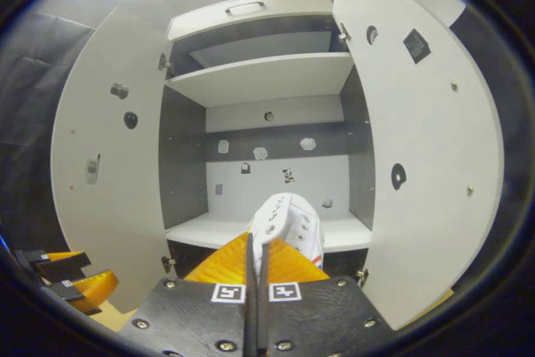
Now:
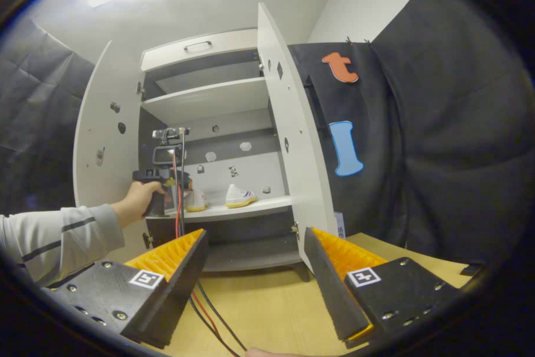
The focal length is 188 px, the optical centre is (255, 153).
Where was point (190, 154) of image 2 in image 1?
[233, 148]
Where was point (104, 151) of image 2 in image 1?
[98, 161]
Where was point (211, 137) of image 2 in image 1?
[262, 127]
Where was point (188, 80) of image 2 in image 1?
[233, 52]
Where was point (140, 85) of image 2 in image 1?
[164, 58]
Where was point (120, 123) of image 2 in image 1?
[128, 113]
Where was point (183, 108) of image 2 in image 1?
[224, 88]
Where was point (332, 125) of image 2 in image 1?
hidden
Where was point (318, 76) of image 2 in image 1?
hidden
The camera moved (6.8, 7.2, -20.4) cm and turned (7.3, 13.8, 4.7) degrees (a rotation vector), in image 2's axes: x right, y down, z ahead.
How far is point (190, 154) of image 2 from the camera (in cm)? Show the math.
Same point in image 1: (233, 148)
Lens distortion: small
Corrected for the turn = (233, 148) rotated by (-7.3, -13.8, -4.7) degrees = (185, 176)
Parallax in y = 176 - 154 = 22 px
Pixels from centre = 176 - 153 = 23 px
Depth = (focal length * move down - pixels from centre * move ahead) / parallax = (188 * 7.2 - 23 * (-20.4)) / 22 = (1353.6 - (-469.2)) / 22 = 1822.8 / 22 = 82.9 cm
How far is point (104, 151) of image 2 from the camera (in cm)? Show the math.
Same point in image 1: (98, 161)
Lens distortion: too large to triangulate
Depth by eye ≈ 37.7 cm
